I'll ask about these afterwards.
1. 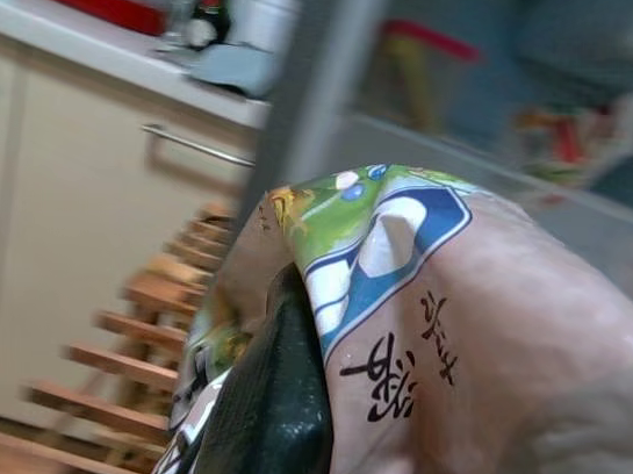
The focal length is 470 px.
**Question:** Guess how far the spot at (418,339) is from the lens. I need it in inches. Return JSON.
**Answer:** {"answer_in": 2.4}

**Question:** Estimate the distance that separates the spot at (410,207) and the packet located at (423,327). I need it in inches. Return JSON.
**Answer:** {"answer_in": 0.7}

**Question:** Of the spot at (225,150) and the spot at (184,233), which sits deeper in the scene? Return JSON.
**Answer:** {"answer": "spot at (225,150)"}

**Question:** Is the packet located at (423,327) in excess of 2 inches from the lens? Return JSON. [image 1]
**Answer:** {"answer": true}

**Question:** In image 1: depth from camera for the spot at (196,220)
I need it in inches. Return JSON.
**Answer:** {"answer_in": 27.9}

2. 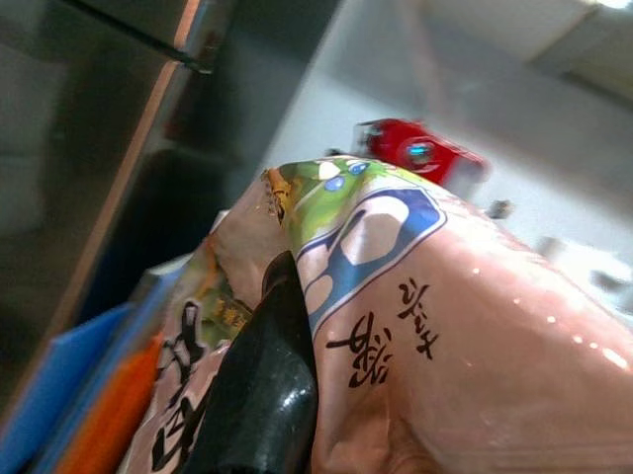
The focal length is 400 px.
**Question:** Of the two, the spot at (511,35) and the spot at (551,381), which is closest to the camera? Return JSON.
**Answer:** {"answer": "spot at (551,381)"}

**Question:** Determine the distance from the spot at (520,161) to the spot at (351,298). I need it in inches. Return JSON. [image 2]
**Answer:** {"answer_in": 37.1}

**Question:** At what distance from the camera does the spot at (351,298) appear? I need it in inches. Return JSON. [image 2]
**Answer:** {"answer_in": 2.6}

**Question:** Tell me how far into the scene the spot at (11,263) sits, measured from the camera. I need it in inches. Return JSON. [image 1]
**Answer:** {"answer_in": 30.7}

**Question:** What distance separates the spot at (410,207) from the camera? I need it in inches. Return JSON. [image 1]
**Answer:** {"answer_in": 2.7}

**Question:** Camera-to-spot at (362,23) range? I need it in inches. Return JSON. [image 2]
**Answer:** {"answer_in": 35.1}

